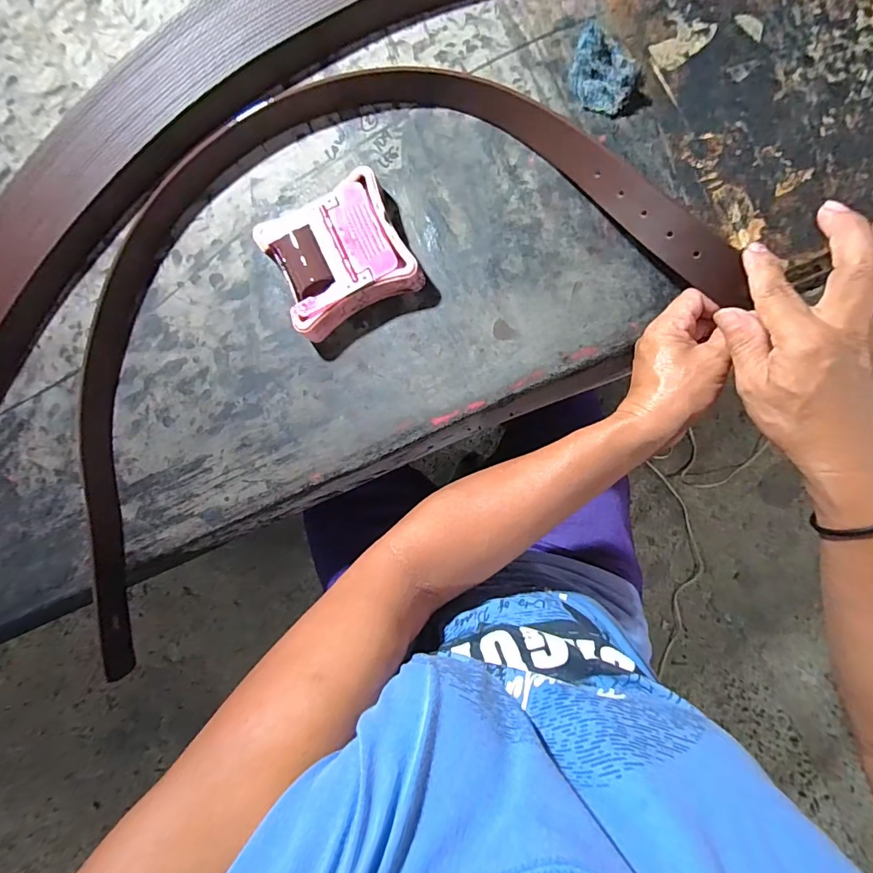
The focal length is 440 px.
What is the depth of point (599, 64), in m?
0.358
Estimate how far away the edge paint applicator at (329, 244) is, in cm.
39.3
